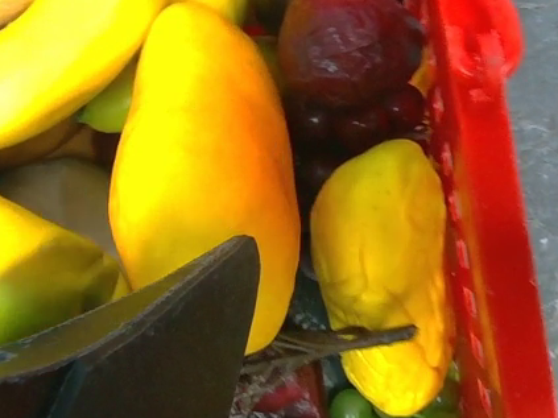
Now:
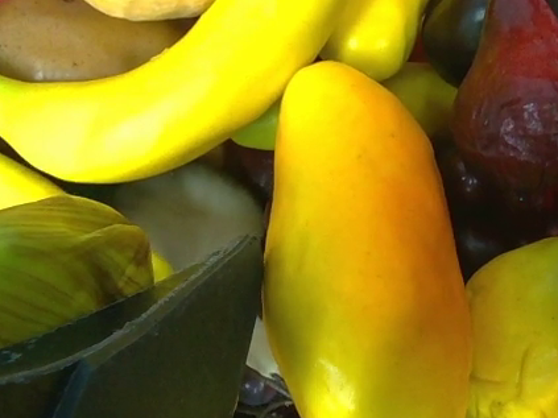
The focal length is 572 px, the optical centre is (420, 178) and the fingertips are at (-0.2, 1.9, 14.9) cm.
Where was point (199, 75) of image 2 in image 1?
[47, 48]
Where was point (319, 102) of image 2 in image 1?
[176, 41]
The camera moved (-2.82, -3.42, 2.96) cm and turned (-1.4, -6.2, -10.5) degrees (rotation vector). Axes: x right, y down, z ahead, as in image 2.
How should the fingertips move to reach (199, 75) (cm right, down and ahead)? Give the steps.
Match in image 1: (47, 48)
Lens distortion: small
Corrected for the turn = (47, 48) rotated by (1.4, 6.2, 10.5) degrees = (156, -16)
Disparity in y = -16 - 75 = -91 px
Pixels from centre = -16 - 178 = -194 px
Depth = (focal length * move down - pixels from centre * move ahead) / disparity = (572 * (-3.42) - (-194) * 2.96) / (-91) = (-1956.24 - (-574.24)) / (-91) = -1382 / (-91) = 15.2 cm
Right of the camera = (x - centre x) * depth / focal length = (199 - 420) * 15.2 / 572 = -5.9 cm
Down from the camera = (y - centre y) * depth / focal length = (75 - 178) * 15.2 / 572 = -2.7 cm
Offset = (right, down, depth) - fingertips = (-5.9, -2.7, 15.2) - (-0.2, 1.9, 14.9) = (-5.7, -4.6, 0.3) cm
Between the fingers? no
